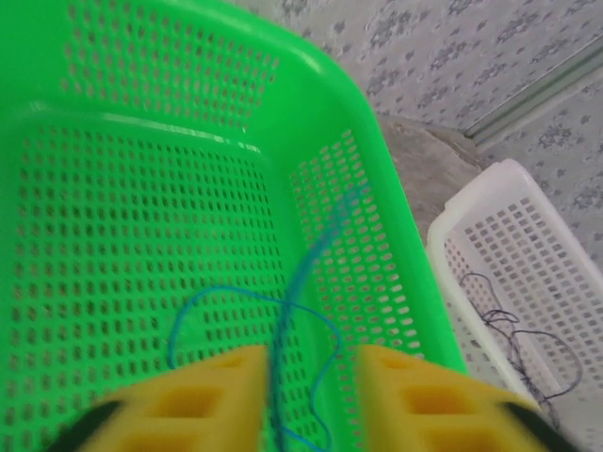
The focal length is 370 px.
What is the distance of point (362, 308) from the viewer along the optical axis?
0.834 ft

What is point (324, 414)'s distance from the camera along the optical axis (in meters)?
0.255

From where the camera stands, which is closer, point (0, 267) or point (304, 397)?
point (0, 267)

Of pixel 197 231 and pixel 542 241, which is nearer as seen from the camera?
pixel 197 231

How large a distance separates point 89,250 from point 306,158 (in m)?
0.171

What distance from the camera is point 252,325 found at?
0.255 meters

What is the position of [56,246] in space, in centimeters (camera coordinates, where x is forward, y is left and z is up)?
(20.8, 14.2, -1.1)

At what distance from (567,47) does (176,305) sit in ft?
2.063

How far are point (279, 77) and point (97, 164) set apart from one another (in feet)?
0.466

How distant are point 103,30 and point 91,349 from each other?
18.3 centimetres

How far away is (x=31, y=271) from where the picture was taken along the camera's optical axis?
197 millimetres

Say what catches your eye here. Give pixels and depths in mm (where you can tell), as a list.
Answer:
- blue strand (280, 333)
- green basket (141, 141): 266 mm

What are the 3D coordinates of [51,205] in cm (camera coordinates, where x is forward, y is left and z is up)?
(21.5, 15.0, 1.2)

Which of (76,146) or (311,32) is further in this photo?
(311,32)

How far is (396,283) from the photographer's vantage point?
239 millimetres

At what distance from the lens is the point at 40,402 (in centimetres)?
17.6

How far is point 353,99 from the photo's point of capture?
0.282 m

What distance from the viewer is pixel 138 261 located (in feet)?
0.755
